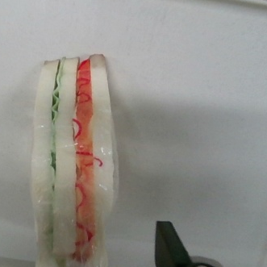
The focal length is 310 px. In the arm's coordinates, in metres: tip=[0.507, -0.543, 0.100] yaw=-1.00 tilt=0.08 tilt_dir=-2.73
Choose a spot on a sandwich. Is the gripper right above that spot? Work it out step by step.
Sandwich: pixel (73, 170)
Going straight down, the gripper lands at: (73, 207)
Offset right in the image ≈ 0.000 m
Offset up in the image ≈ 0.021 m
Image right, in the arm's axes = (cos(yaw), sin(yaw)) = (cos(-1.00), sin(-1.00)) = (0.540, -0.841)
Image up, in the arm's axes = (-sin(yaw), cos(yaw)) = (0.841, 0.540)
Move = offset right × image right + offset up × image up = 0.000 × (0.540, -0.841) + 0.021 × (0.841, 0.540) = (0.018, 0.011) m
Target = tip + move = (0.507, -0.543) + (0.018, 0.011) = (0.525, -0.532) m
Length of the move = √(0.018² + 0.011²) = 0.021 m
Lined up (within 0.02 m)? 0.021 ≥ 0.02, so no
